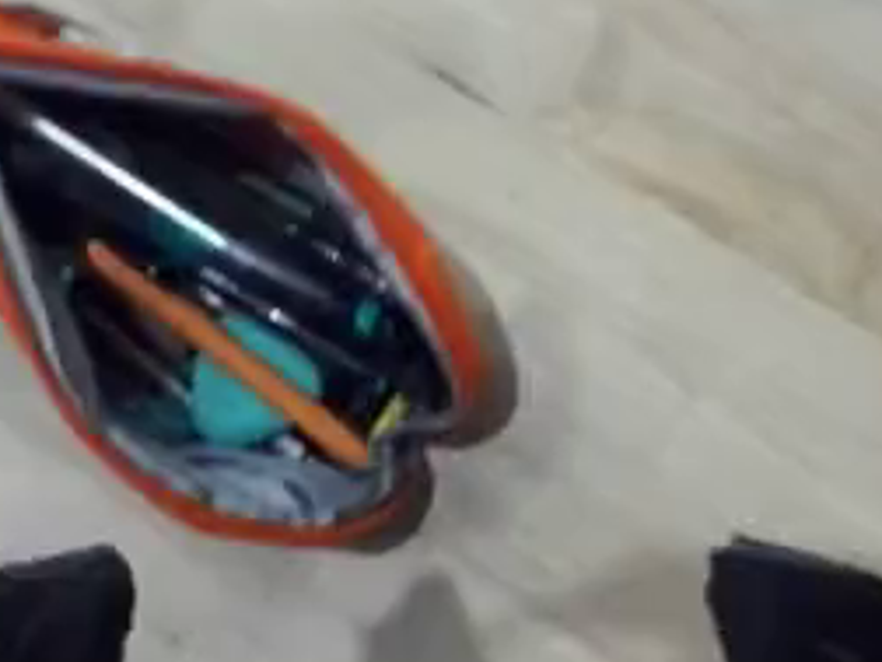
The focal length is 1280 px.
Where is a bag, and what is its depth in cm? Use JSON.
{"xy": [260, 334], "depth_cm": 40.9}
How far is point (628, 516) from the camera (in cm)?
42.0
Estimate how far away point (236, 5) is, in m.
0.445
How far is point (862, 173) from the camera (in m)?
0.416
